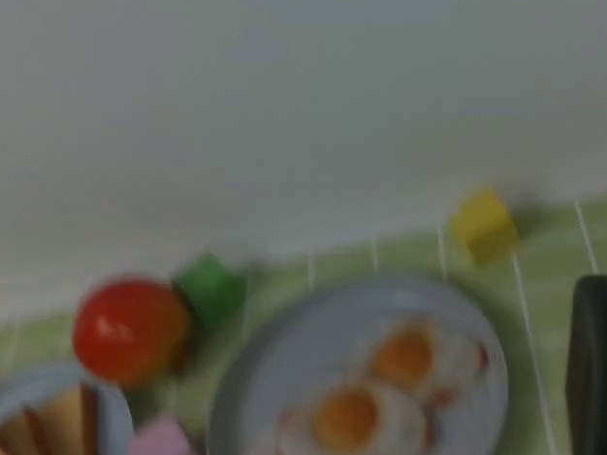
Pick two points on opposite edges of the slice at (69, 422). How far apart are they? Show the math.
True size ≈ 3.7 cm
Edge pixels: (42, 424), (97, 422)
Size in the image = √((97 - 42)² + (424 - 422)²) = 55 px
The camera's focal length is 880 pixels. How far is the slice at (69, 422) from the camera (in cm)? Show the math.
Distance = focal length × true size / size in the image = 880 × 3.7 / 55 = 59.2 cm
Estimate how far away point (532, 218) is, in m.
0.63
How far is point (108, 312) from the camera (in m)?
0.58
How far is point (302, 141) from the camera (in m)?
0.60
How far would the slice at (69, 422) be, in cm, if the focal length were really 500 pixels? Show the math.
Distance = focal length × true size / size in the image = 500 × 3.7 / 55 = 33.6 cm
